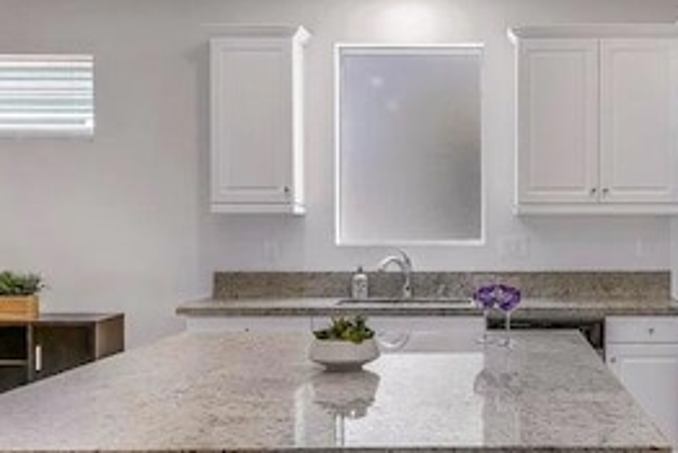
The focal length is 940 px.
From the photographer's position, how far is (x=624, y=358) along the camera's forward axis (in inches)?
178

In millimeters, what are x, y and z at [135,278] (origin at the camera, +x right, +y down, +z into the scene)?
(-1111, 294, 5501)

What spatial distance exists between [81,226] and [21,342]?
29.0 inches

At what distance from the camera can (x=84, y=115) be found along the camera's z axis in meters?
5.58

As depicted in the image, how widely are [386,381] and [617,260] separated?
10.1 ft

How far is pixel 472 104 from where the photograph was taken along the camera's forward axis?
5.28 meters

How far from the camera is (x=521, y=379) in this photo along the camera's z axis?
2.31 m

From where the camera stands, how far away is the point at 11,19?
18.4 ft

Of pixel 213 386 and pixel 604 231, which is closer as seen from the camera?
pixel 213 386

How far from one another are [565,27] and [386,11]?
1.05 m

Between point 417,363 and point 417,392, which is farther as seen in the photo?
point 417,363

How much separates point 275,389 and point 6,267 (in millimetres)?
3714

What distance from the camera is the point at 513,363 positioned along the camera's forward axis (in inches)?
101

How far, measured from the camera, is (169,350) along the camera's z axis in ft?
9.91

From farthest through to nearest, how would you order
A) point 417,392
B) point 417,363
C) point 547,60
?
point 547,60 > point 417,363 > point 417,392

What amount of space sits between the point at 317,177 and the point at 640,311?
6.38 ft

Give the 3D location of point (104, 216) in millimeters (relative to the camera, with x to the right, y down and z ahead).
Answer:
(-1284, -55, 5538)

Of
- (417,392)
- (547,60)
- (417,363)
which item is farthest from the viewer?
(547,60)

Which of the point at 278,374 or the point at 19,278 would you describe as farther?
the point at 19,278

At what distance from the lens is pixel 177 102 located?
17.9 ft

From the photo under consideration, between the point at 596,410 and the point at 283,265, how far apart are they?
359 centimetres

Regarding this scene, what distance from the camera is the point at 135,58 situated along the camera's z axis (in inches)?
217

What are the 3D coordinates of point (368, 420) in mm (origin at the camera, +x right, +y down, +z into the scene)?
(63, 388, 1876)
